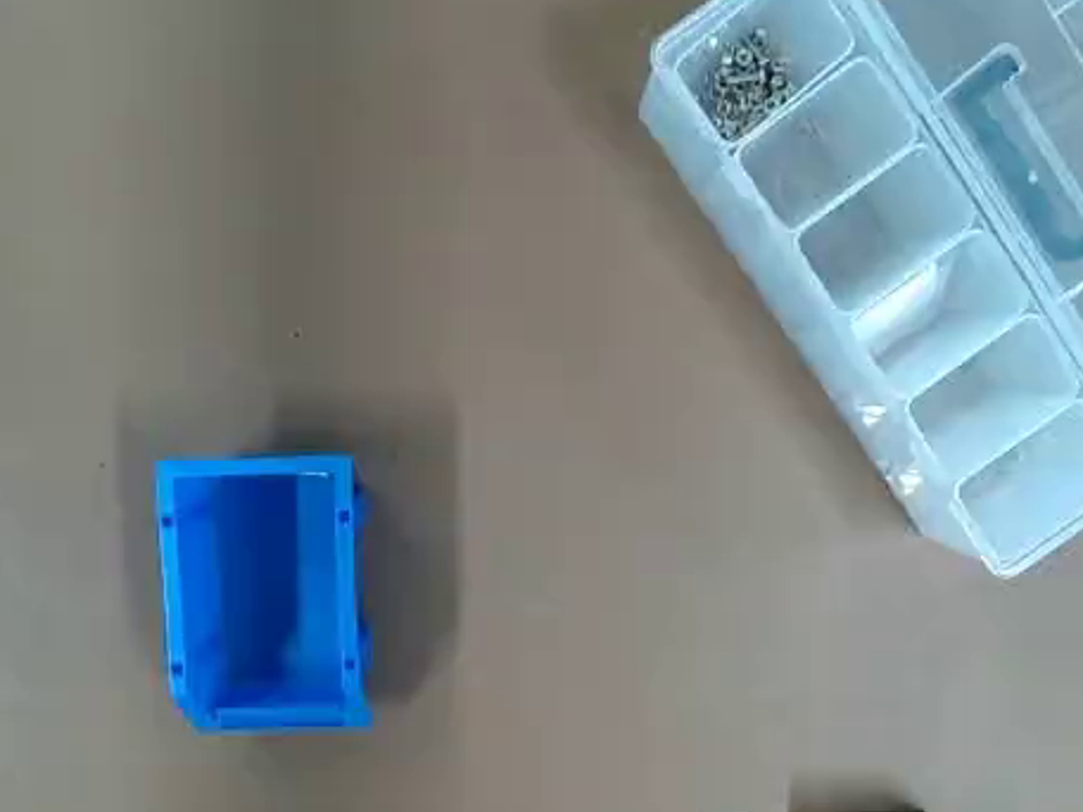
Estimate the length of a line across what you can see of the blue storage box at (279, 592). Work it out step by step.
Real size ~ 11.3 cm
Opposite edges: (164, 598), (356, 589)
Size in the image = sqrt((356 - 164)**2 + (598 - 589)**2) = 192 px
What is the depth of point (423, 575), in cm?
61.2
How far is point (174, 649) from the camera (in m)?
0.54
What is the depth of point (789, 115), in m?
0.50
